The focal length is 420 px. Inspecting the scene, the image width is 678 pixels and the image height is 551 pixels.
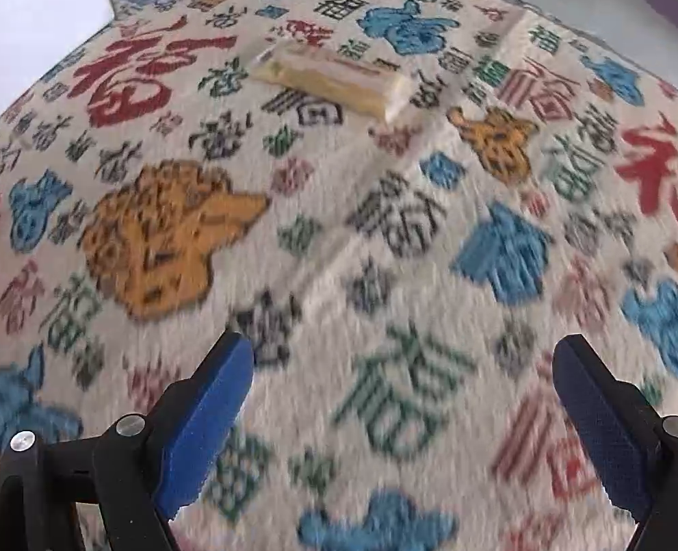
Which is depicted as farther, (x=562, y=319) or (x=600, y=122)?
(x=600, y=122)

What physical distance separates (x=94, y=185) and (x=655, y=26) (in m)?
1.962

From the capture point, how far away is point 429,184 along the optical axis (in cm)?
20.3

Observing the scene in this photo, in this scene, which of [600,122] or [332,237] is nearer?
[332,237]

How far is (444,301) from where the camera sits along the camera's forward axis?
177mm

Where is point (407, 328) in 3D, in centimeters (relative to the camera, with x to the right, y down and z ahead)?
(2.8, 2.2, 17.2)

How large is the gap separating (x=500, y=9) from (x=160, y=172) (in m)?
0.291

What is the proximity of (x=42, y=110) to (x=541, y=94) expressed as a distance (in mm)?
357

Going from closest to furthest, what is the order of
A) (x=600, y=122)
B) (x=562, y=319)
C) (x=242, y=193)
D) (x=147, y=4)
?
(x=562, y=319), (x=242, y=193), (x=600, y=122), (x=147, y=4)

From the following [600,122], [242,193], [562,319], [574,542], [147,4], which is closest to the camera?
[574,542]

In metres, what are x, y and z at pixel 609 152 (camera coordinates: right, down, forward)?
(0.165, -0.072, 0.213)

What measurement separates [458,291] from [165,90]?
0.711 feet

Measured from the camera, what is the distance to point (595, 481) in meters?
0.138

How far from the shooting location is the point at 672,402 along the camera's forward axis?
0.148 meters

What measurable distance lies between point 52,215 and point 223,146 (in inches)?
4.36

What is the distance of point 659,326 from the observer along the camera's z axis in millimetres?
165

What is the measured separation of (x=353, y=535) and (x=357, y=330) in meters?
0.083

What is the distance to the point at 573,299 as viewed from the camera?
0.174m

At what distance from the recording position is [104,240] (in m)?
0.194

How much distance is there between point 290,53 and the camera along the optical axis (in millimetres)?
243

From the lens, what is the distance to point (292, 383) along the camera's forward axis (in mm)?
164

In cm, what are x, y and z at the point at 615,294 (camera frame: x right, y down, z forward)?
(13.3, 1.3, 17.4)

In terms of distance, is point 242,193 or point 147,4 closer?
point 242,193
